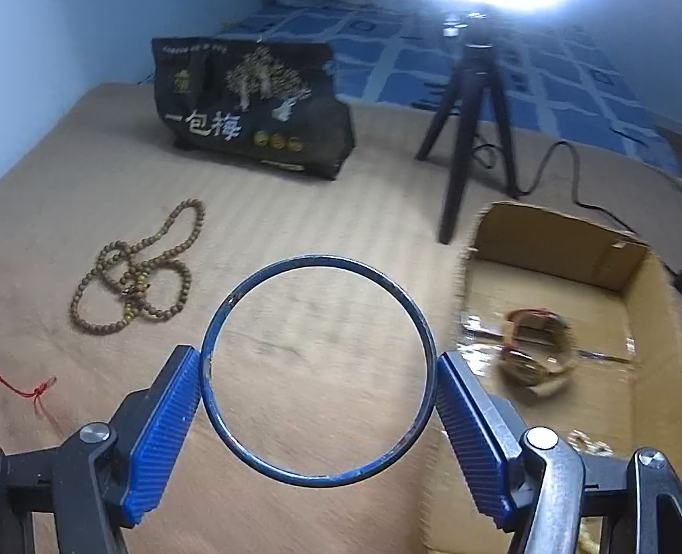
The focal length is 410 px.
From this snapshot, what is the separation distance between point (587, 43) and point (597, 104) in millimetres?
541

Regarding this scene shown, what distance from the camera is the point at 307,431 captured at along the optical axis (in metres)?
0.255

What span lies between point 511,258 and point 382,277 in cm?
24.4

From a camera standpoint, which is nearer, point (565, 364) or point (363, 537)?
point (363, 537)

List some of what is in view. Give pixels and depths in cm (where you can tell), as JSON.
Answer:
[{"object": "blue bangle", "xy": [317, 372]}, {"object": "watch", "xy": [538, 345], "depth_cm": 28.7}, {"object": "bed", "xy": [9, 235], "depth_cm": 36.3}, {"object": "cardboard box", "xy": [659, 382]}]

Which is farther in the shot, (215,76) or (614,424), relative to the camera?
(215,76)

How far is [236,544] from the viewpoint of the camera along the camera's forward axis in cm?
20.4

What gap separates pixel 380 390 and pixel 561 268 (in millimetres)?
192

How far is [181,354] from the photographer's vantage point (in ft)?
0.352

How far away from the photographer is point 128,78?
0.646 m

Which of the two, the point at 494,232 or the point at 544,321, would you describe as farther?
the point at 494,232

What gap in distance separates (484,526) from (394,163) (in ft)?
1.210

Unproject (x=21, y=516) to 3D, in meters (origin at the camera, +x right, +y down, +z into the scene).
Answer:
(-0.064, 0.052, 0.055)

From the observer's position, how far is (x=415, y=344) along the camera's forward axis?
299 mm

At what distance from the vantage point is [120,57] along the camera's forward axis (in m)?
0.604

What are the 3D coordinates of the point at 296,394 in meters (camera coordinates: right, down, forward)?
(-0.029, 0.081, 0.272)

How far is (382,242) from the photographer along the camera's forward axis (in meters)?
0.367

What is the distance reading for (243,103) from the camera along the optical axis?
39.5 centimetres
